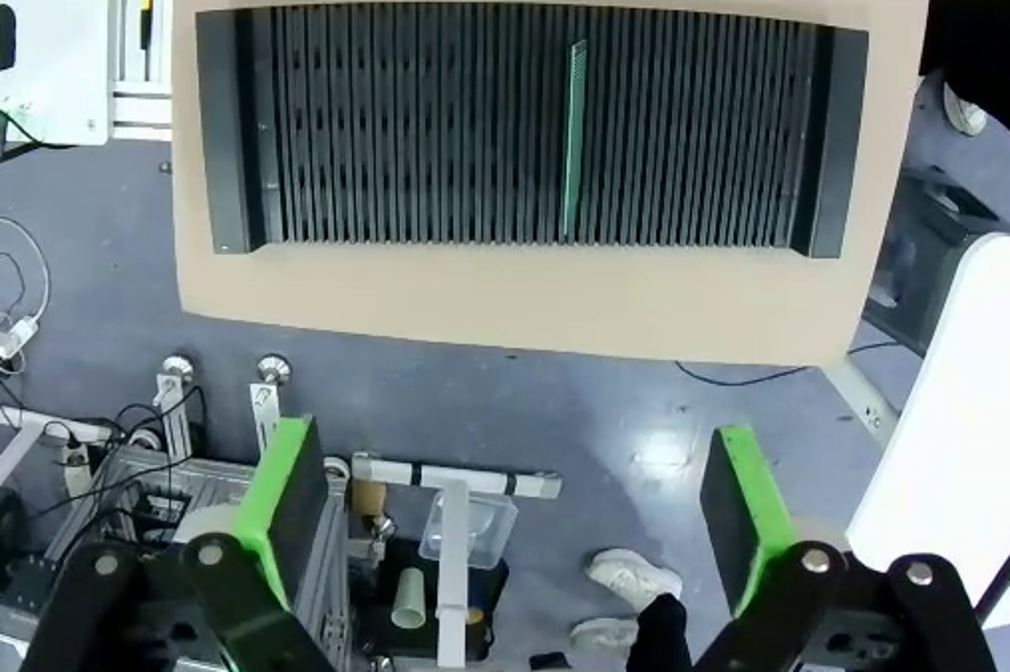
### To pick up the black ribbed rack, how wide is it across (cm)?
17.7

### How far off is the black ribbed rack from whoever took this picture (cm)?
50.4

